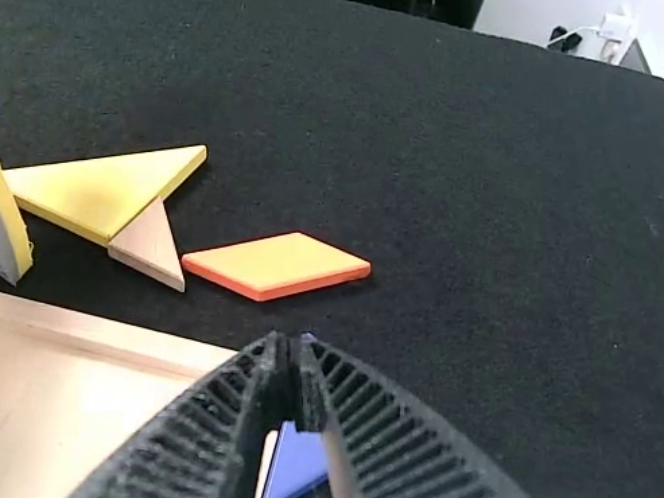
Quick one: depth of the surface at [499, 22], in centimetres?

125.6 centimetres from the camera.

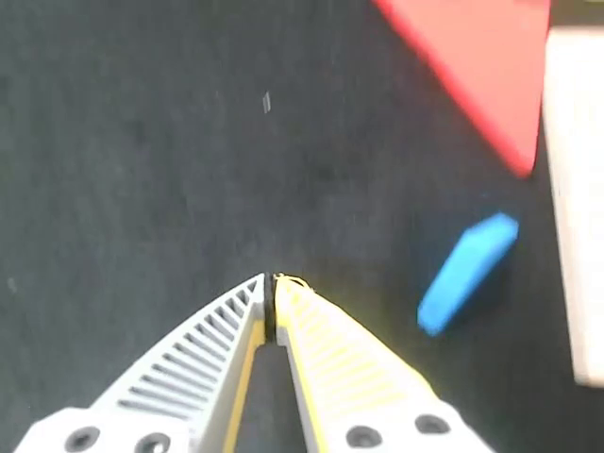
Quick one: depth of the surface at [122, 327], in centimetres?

15.2 centimetres from the camera.

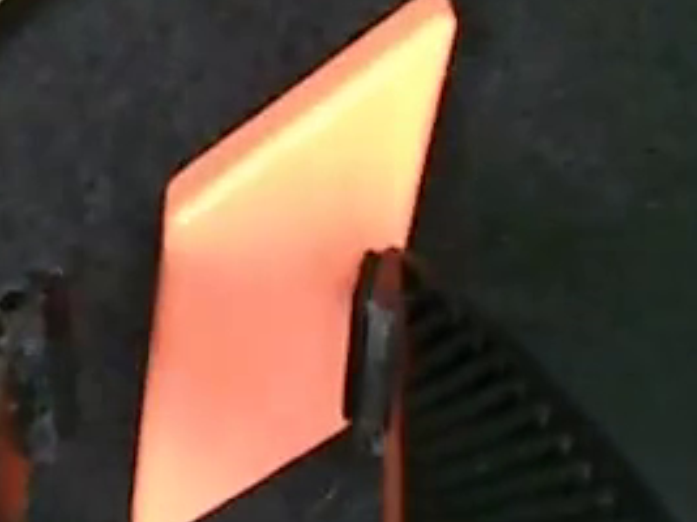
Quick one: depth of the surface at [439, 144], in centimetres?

13.6 centimetres from the camera.

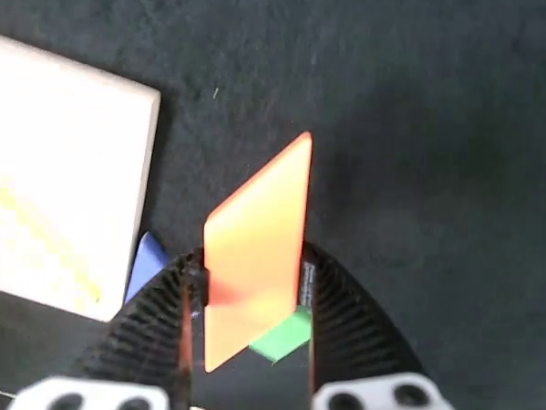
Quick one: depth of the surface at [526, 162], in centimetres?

15.2 centimetres from the camera.

